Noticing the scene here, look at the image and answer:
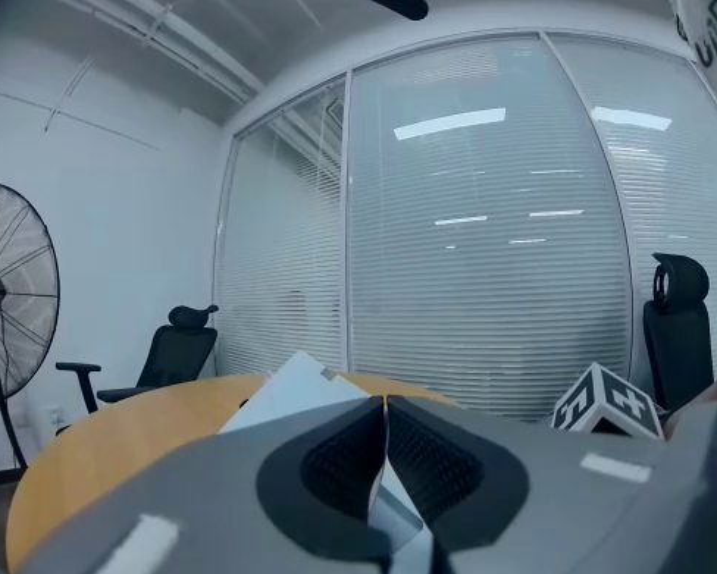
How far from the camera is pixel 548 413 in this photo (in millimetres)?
534

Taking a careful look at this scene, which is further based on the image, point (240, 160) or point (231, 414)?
point (240, 160)

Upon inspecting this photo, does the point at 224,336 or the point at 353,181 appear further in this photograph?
the point at 224,336

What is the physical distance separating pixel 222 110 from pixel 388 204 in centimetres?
203.5

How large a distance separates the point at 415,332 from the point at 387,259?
0.304m

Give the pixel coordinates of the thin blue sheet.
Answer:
[395, 492]

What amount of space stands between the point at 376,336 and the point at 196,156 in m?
1.934

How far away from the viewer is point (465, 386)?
0.687 meters

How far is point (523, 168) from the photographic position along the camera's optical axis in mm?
620

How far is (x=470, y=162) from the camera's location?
0.715m

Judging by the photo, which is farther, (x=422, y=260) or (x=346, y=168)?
(x=346, y=168)

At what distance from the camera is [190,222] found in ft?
4.586

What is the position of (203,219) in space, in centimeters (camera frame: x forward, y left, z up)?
(147.3, 116.5, 50.0)

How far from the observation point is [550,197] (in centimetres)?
57.6

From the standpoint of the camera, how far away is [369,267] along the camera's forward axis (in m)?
0.893

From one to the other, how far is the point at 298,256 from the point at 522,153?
1057mm

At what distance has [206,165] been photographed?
149.7 cm

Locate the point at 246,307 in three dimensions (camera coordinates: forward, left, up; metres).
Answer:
(1.253, 0.665, -0.120)
